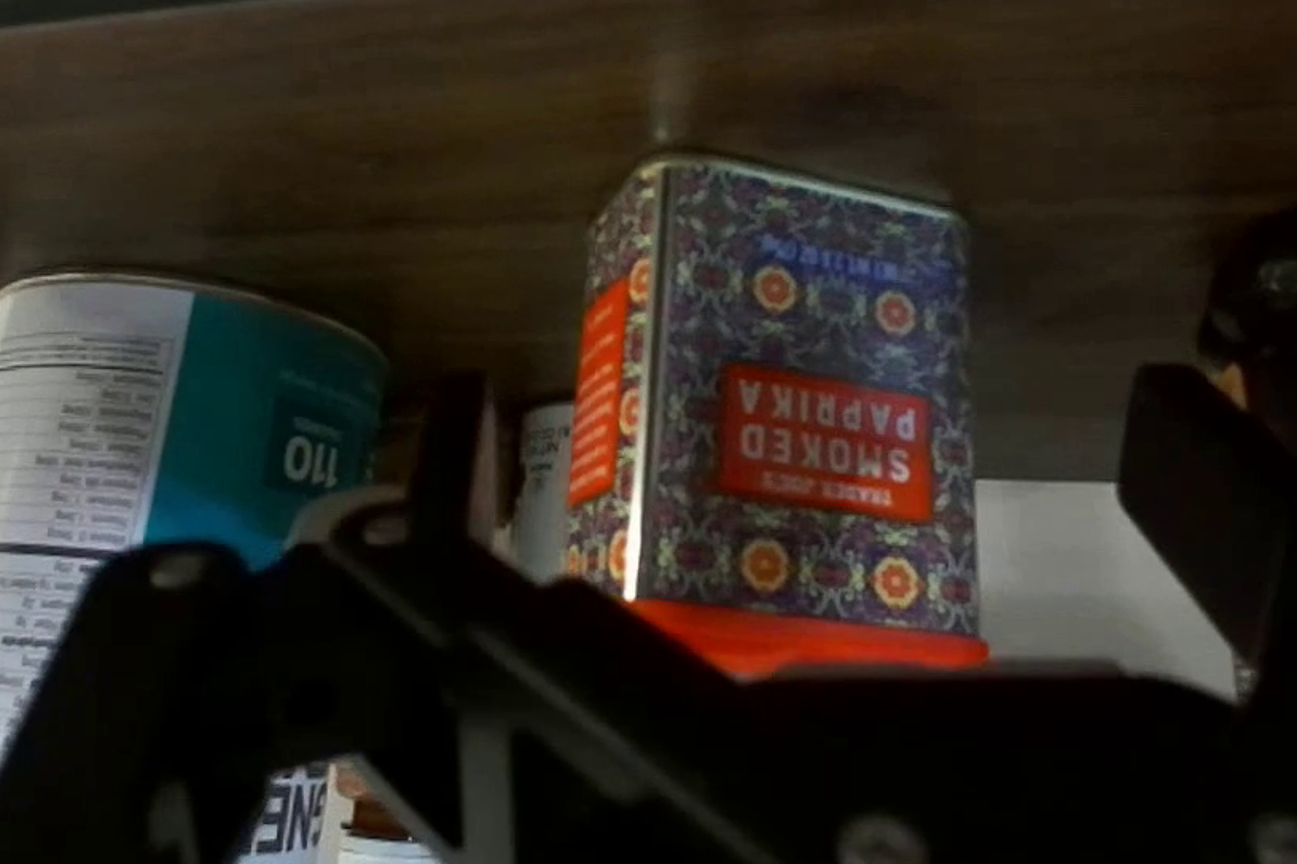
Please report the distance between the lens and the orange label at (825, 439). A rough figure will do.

0.18 metres.

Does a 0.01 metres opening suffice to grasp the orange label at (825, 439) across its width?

No.

